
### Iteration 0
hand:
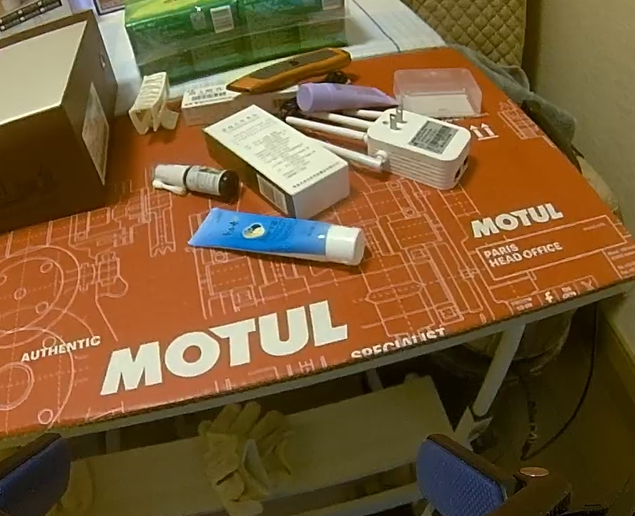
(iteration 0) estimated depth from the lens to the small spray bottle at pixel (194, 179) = 46.8 centimeters.

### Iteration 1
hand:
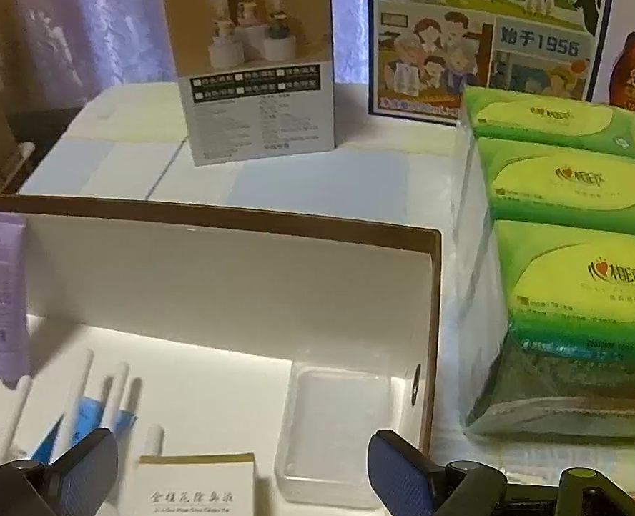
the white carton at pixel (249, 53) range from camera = 41.8 centimeters.
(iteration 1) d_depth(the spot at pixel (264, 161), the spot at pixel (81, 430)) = 20.4 centimeters.
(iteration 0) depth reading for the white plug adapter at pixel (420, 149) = 45.3 centimeters.

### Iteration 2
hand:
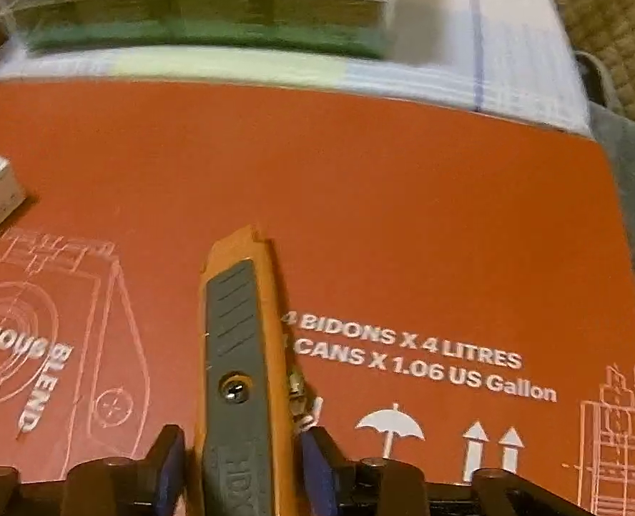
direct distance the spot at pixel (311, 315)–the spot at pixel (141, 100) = 17.8 centimeters.
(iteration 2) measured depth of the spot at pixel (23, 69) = 32.9 centimeters.
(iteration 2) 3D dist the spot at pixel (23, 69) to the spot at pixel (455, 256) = 31.8 centimeters.
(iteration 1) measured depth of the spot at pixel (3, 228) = 28.0 centimeters.
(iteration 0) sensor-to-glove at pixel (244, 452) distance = 67.0 centimeters.
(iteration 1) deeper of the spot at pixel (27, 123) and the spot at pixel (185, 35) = The spot at pixel (27, 123).
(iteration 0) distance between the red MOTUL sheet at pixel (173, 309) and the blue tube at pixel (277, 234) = 10.0 centimeters.
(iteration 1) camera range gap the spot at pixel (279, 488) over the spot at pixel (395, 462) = 15.3 centimeters.
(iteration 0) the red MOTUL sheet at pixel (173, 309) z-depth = 39.4 centimeters.
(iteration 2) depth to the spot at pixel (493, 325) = 20.0 centimeters.
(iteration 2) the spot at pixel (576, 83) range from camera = 30.7 centimeters.
